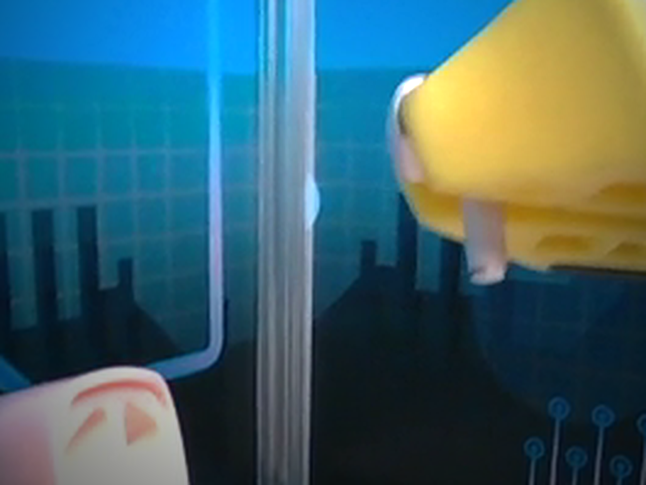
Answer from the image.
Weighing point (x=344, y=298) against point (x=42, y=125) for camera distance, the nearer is point (x=42, y=125).
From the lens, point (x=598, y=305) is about 76.4 centimeters away.
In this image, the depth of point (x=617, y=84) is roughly 12.6 centimeters.
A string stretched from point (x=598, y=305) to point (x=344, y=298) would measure 23.9 centimeters.
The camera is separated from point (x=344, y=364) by 90.5 centimeters.
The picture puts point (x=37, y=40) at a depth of 68.8 centimeters.
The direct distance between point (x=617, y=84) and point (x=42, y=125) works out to 62.2 centimeters.
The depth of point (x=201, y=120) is 83.2 centimeters.
